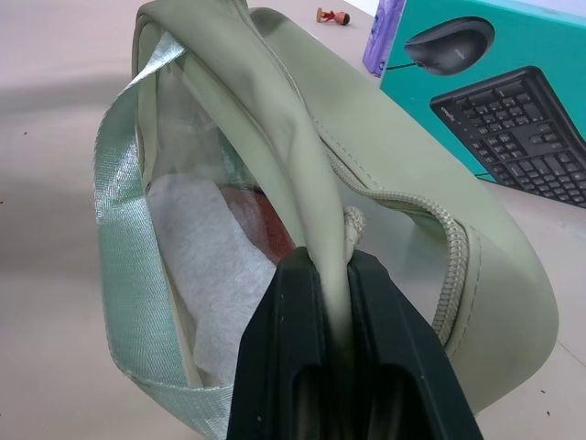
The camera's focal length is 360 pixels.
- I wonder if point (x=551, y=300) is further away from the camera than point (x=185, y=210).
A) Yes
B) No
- B) No
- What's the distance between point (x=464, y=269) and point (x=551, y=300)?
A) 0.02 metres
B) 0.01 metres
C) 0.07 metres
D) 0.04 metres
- D) 0.04 metres
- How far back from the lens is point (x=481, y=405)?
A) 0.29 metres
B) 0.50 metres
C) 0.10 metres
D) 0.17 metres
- C) 0.10 metres
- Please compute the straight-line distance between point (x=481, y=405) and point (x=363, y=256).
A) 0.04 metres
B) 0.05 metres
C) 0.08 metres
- B) 0.05 metres
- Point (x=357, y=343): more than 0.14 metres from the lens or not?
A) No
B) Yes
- A) No
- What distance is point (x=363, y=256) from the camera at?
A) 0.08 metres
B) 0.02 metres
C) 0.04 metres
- A) 0.08 metres
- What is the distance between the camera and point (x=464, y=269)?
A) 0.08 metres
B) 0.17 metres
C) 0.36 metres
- A) 0.08 metres
